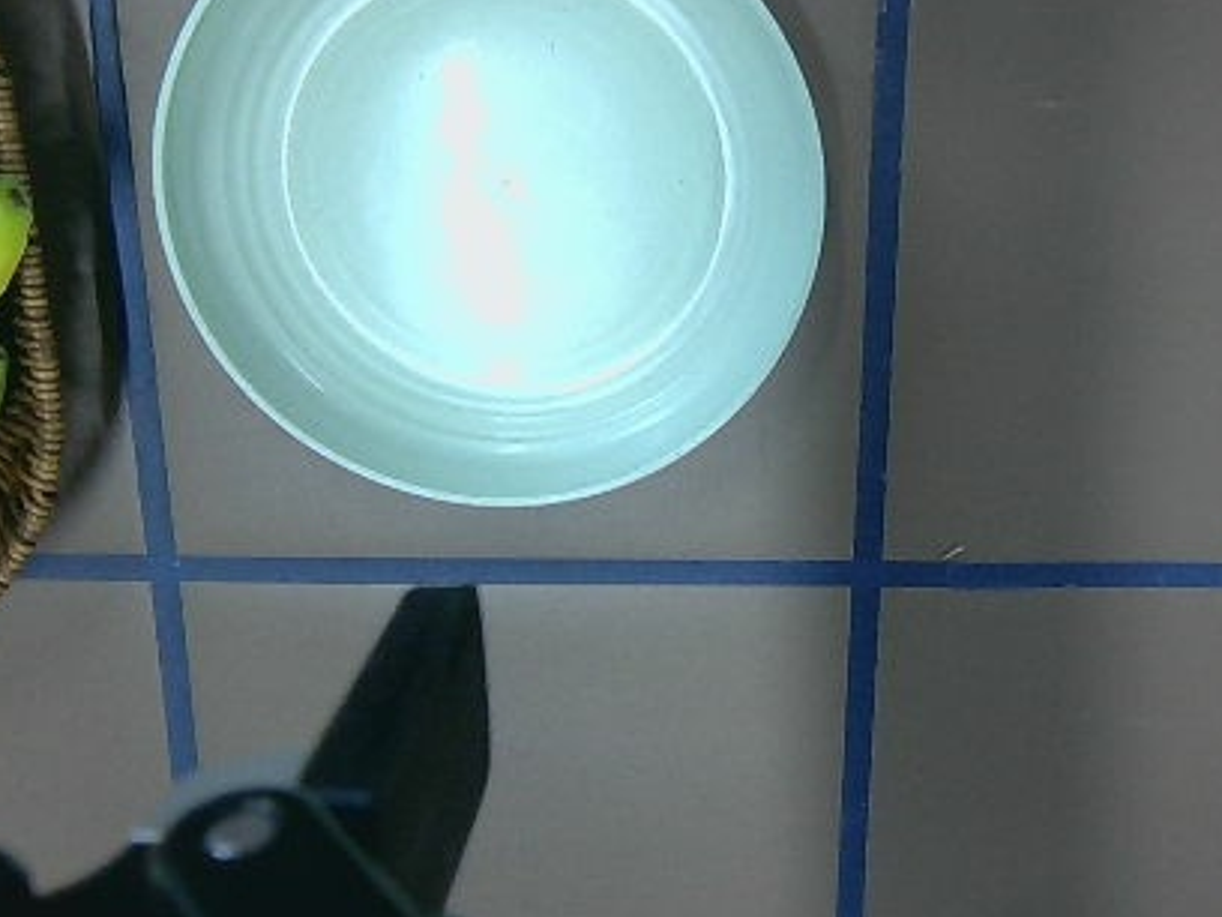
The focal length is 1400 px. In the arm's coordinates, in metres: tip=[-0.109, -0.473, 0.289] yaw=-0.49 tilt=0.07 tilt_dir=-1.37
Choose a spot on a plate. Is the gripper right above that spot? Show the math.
Plate: at (489, 163)
Where the gripper would land: (819, 167)
Error right in the picture: about -0.100 m
Error up in the picture: about 0.001 m
Picture right, in the arm's axes = (cos(yaw), sin(yaw)) = (cos(-0.49), sin(-0.49)) = (0.882, -0.471)
Picture up, in the arm's axes = (-sin(yaw), cos(yaw)) = (0.471, 0.882)
Move = error right * picture right + error up * picture up = -0.100 * (0.882, -0.471) + 0.001 * (0.471, 0.882) = (-0.088, 0.048) m
Goal = tip + move = (-0.109, -0.473) + (-0.088, 0.048) = (-0.197, -0.425) m
Length of the move = sqrt((-0.088)^2 + 0.048^2) = 0.100 m
Lined up (within 0.02 m)? 0.100 >= 0.02, so no
